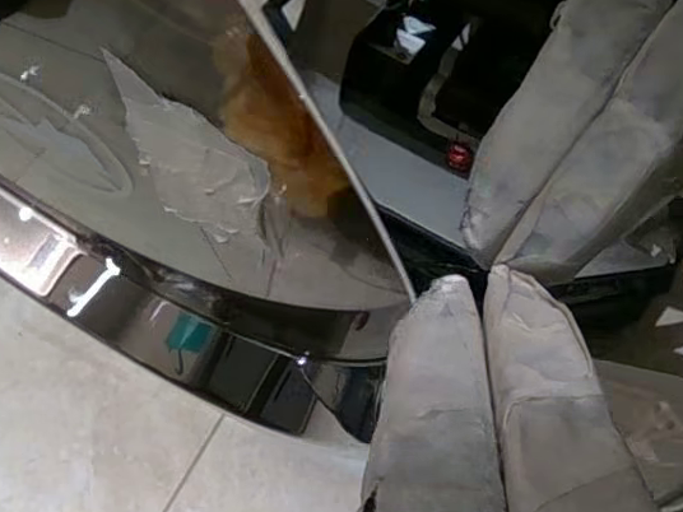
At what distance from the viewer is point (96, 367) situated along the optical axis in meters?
0.928

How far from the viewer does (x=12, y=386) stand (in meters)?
0.929

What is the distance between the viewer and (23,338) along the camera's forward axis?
3.122 ft

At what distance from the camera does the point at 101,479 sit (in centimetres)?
87.3
